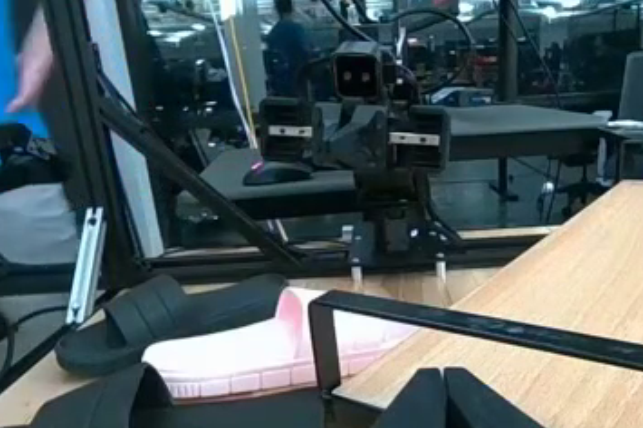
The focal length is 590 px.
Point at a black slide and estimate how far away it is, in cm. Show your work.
Location: (156, 314)
Edges: (56, 351), (275, 275)
Size in pixels = sqrt((275 - 56)^2 + (351 - 275)^2) = 232 px
Physical size ≈ 23.6 cm
Distance from the camera = focal length * physical size / size in pixels = 590 * 23.6 / 232 = 60.0 cm
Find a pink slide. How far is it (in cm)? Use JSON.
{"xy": [249, 359], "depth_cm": 50.0}
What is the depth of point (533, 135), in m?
1.06
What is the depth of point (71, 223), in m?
0.76
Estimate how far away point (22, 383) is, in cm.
52.7
